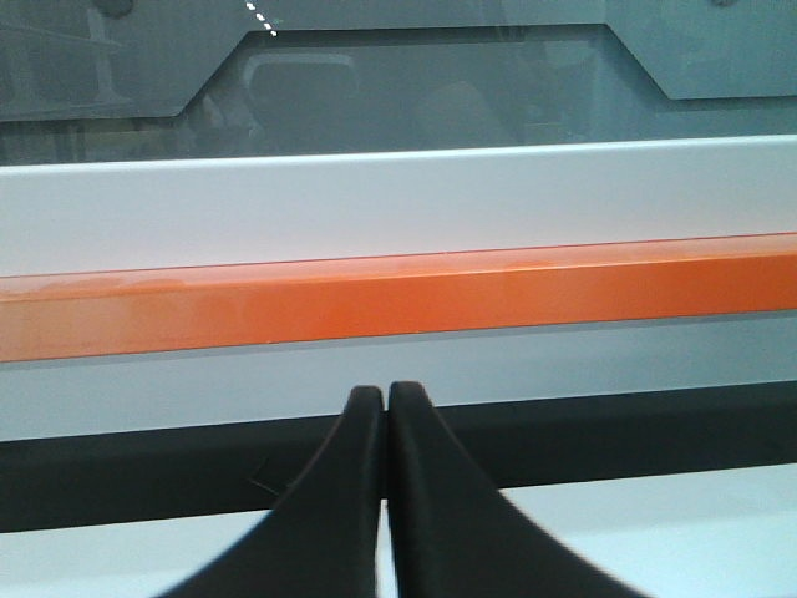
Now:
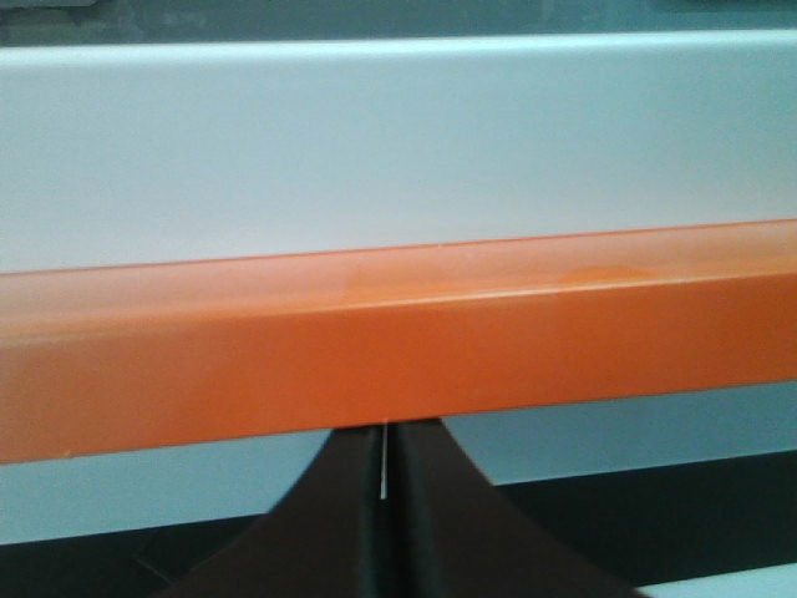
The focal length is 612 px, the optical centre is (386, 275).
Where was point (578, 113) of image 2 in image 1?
[535, 173]
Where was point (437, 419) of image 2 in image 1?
on the gripper
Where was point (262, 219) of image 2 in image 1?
[371, 227]
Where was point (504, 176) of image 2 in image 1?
[498, 205]
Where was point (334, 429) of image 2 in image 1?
on the gripper
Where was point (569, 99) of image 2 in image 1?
[530, 166]
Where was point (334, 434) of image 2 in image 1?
on the gripper
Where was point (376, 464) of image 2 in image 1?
on the gripper
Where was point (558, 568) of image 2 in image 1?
on the gripper
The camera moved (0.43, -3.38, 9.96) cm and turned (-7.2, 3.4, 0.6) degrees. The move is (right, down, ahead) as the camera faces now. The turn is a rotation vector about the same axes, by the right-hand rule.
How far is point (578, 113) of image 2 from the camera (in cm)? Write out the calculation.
Match in image 1: (535, 173)
Lens distortion: small
Corrected for the turn = (535, 173) rotated by (7.2, -3.4, -0.6) degrees = (499, 92)
Parallax in x = 499 - 578 = -79 px
Pixels from centre = 499 - 386 = 113 px
Depth = (focal length * move right - pixels from centre * move ahead) / parallax = (612 * 0.43 - 113 * 9.96) / (-79) = (263.16 - 1125.48) / (-79) = -862.32 / (-79) = 10.9 cm
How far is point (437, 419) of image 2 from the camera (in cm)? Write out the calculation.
Match in image 1: it moves with the camera, so can't triangulate
Depth ~ 10.0 cm
